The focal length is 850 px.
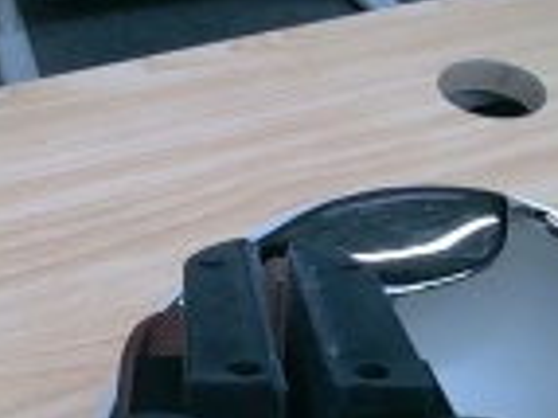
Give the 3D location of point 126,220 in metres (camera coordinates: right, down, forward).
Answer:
(-0.061, 0.005, 0.332)

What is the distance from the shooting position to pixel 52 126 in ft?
1.229

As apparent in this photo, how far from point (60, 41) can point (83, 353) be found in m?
1.504

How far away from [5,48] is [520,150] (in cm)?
137.9

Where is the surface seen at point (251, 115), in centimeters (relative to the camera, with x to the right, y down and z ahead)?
(-1.4, -4.2, 39.0)

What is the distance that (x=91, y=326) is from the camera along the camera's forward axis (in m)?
0.289

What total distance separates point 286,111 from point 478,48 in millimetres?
114

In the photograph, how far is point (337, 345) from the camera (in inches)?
3.28

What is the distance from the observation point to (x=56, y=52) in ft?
5.419

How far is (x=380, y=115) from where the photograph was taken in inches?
15.59

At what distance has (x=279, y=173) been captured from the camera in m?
0.360

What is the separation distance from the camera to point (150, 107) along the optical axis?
0.391m

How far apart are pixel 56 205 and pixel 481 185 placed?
17.5cm

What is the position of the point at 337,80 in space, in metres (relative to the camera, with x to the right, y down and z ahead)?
(0.027, -0.061, 0.416)

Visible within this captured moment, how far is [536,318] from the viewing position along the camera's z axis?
0.190 meters

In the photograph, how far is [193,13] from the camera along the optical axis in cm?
179.7

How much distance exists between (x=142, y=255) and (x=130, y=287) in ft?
0.054
